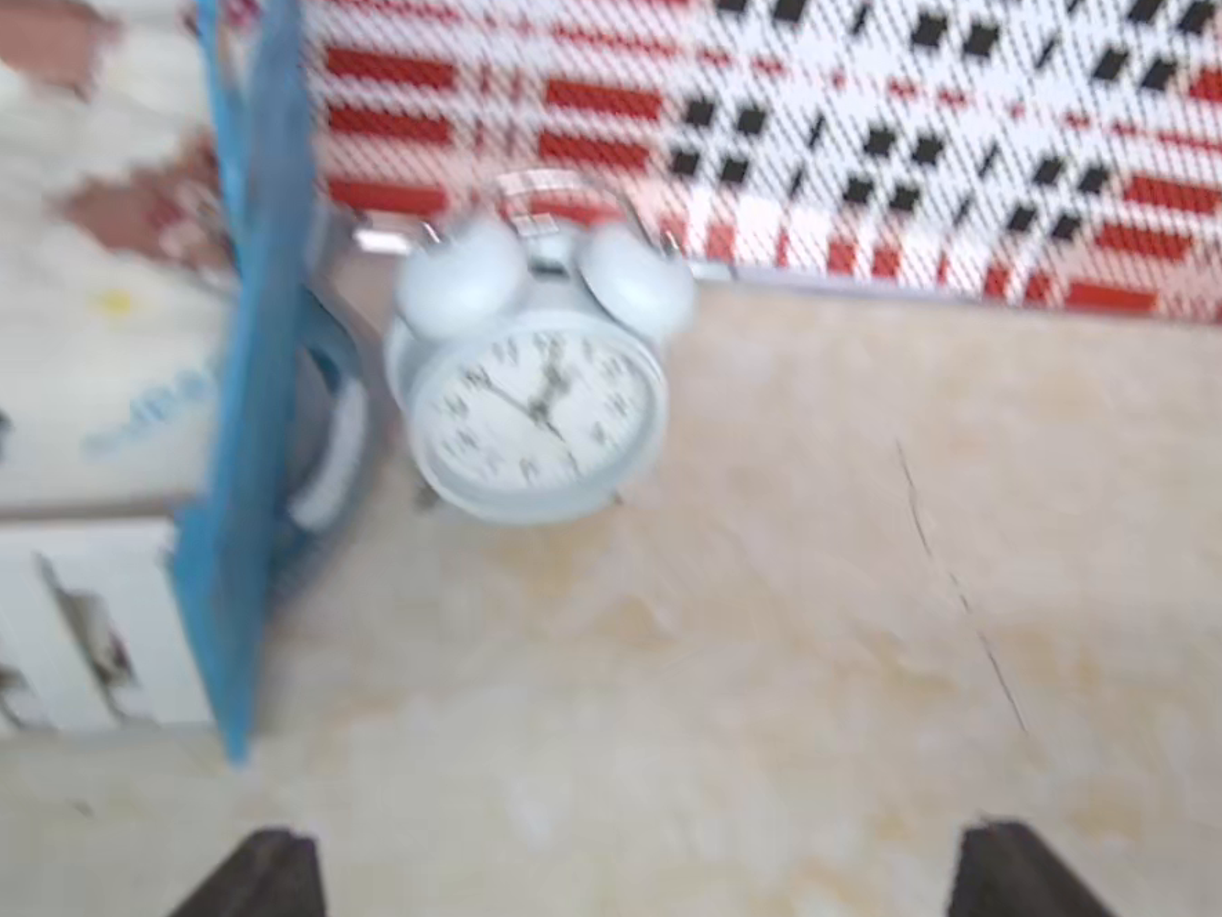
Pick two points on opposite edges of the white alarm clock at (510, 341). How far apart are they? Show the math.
Physical size ~ 10.5 cm
Edges: (396, 314), (665, 378)
Size in the image = sqrt((665 - 396)**2 + (378 - 314)**2) = 277 px
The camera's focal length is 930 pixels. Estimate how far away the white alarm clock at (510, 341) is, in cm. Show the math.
Depth = focal length * physical size / size in the image = 930 * 10.5 / 277 = 35.3 cm
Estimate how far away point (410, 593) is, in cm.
37.8
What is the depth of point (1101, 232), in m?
0.601
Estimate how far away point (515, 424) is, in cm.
37.4
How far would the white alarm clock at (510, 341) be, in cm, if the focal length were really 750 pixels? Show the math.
Depth = focal length * physical size / size in the image = 750 * 10.5 / 277 = 28.4 cm
